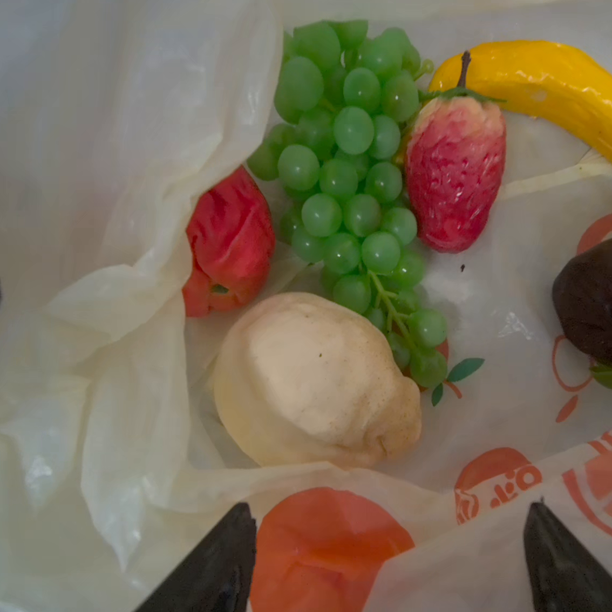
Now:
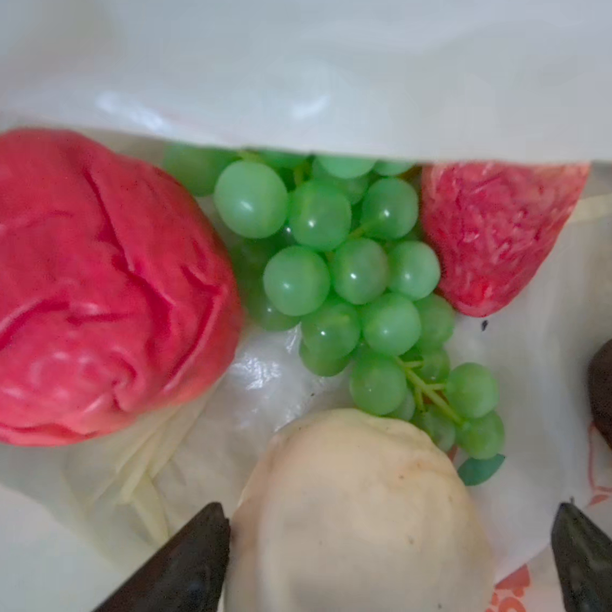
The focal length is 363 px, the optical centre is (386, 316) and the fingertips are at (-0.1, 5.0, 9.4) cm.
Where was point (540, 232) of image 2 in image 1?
[480, 176]
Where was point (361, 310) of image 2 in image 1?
[362, 241]
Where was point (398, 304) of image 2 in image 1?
[385, 235]
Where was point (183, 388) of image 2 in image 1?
[235, 267]
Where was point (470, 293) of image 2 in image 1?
[441, 230]
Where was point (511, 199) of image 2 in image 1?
[455, 154]
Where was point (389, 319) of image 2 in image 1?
[377, 241]
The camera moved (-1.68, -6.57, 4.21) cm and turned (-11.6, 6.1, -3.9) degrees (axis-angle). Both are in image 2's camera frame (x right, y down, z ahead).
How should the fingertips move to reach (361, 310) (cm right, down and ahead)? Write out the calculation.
Same point in image 1: (362, 241)
Lens distortion: small
Corrected for the turn = (362, 241) rotated by (11.6, -6.1, 3.9) degrees = (328, 155)
Parallax in y = 155 - 310 = -155 px
Pixels from centre = 155 - 316 = -161 px
Depth = (focal length * move down - pixels from centre * move ahead) / parallax = (363 * (-6.57) - (-161) * 4.21) / (-155) = (-2384.91 - (-677.81)) / (-155) = -1707.1 / (-155) = 11.0 cm
Right of the camera = (x - centre x) * depth / focal length = (361 - 386) * 11.0 / 363 = -0.8 cm
Down from the camera = (y - centre y) * depth / focal length = (310 - 316) * 11.0 / 363 = -0.2 cm
Offset = (right, down, depth) - fingertips = (-0.8, -0.2, 11.0) - (-0.1, 5.0, 9.4) = (-0.7, -5.2, 1.6) cm
Is that point where the fingertips would close? no
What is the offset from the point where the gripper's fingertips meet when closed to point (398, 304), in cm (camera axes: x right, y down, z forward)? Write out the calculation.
Same point in image 1: (385, 235)
Lens distortion: small
Corrected for the turn = (385, 235) rotated by (11.6, -6.1, 3.9) degrees = (353, 151)
Parallax in y = 151 - 304 = -153 px
Pixels from centre = 151 - 316 = -165 px
Depth = (focal length * move down - pixels from centre * move ahead) / parallax = (363 * (-6.57) - (-165) * 4.21) / (-153) = (-2384.91 - (-694.65)) / (-153) = -1690.26 / (-153) = 11.0 cm
Right of the camera = (x - centre x) * depth / focal length = (398 - 386) * 11.0 / 363 = 0.4 cm
Down from the camera = (y - centre y) * depth / focal length = (304 - 316) * 11.0 / 363 = -0.4 cm
Offset = (right, down, depth) - fingertips = (0.4, -0.4, 11.0) - (-0.1, 5.0, 9.4) = (0.5, -5.4, 1.6) cm
Is that point where the fingertips would close? no
